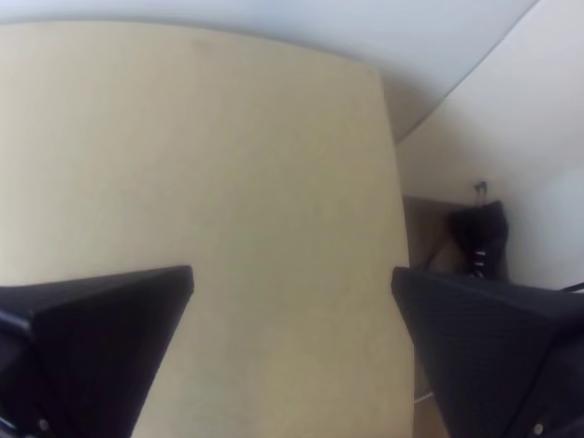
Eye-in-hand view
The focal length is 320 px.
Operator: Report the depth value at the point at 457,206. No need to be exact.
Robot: Approximately 1467 millimetres.
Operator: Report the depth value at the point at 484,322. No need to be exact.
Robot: Approximately 60 millimetres.
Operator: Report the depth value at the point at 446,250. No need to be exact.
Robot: Approximately 1463 millimetres.
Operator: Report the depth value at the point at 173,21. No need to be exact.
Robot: Approximately 522 millimetres.
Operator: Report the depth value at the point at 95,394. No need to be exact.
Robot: Approximately 54 millimetres.
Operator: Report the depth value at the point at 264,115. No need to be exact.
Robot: Approximately 412 millimetres.
